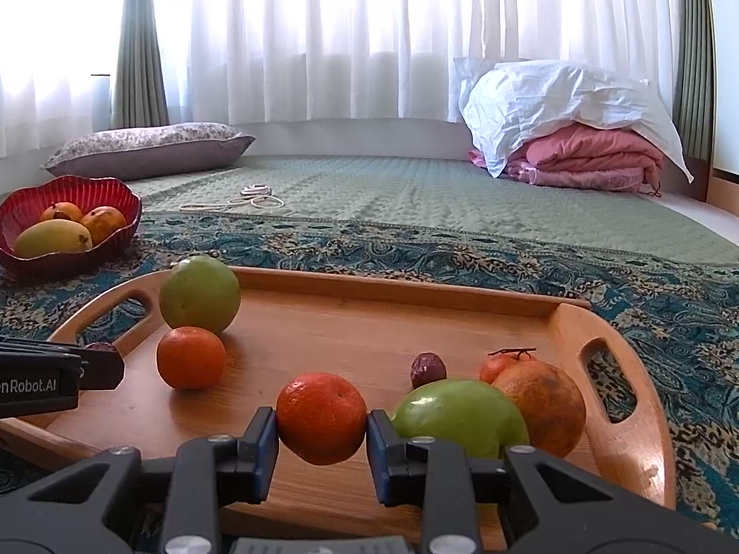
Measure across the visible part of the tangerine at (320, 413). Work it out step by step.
True span ~ 2.9 cm
Endpoints: (320, 372), (320, 465)
Span in the image = 465 - 372 = 93 px
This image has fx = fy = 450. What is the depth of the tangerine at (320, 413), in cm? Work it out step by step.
Depth = focal length * true span / span in the image = 450 * 2.9 / 93 = 14.0 cm
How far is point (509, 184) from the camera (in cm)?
114.2
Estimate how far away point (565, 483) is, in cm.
7.4
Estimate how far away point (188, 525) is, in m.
0.062
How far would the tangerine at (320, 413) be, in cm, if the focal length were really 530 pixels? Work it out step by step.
Depth = focal length * true span / span in the image = 530 * 2.9 / 93 = 16.5 cm
